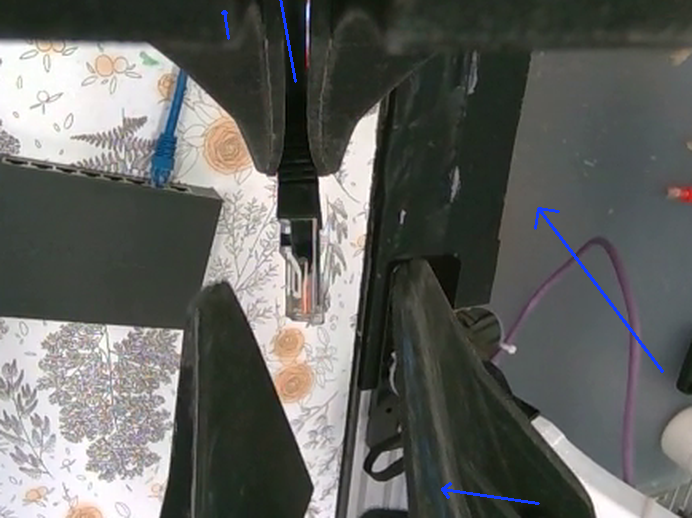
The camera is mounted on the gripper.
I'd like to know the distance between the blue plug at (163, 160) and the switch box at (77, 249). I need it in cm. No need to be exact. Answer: 8
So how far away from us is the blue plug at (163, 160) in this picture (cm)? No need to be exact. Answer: 39
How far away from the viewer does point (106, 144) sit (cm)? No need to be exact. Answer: 39
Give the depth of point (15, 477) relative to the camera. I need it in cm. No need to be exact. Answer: 45
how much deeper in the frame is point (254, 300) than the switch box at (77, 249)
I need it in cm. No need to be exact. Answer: 10
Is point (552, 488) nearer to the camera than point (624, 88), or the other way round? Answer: point (552, 488)
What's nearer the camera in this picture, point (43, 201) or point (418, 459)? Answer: point (418, 459)
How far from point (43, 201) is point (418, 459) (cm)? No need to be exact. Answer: 32
